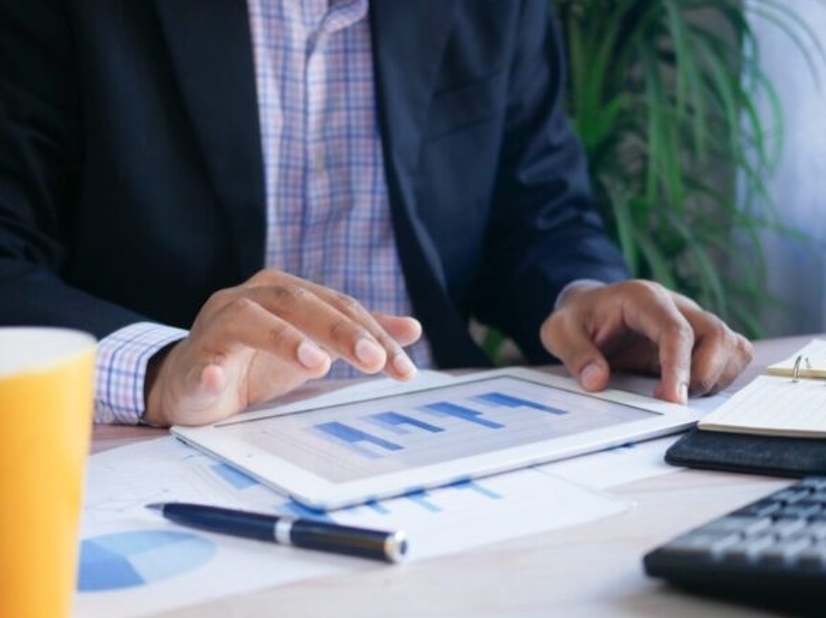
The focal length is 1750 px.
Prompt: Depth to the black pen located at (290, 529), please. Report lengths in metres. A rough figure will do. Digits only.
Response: 0.74

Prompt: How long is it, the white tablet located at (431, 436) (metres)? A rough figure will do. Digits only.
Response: 0.26

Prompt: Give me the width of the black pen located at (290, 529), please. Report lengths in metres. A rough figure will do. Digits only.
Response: 0.01

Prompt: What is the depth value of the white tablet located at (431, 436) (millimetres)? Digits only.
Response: 884

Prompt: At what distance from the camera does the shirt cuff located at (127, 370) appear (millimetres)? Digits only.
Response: 969

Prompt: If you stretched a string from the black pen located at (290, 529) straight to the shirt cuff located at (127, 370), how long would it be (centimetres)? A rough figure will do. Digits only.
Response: 27

